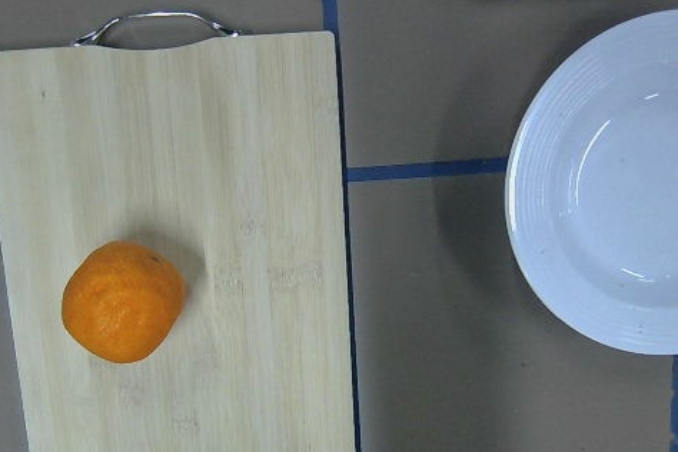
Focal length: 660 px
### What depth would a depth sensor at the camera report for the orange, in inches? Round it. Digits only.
16

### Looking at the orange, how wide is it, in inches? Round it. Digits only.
3

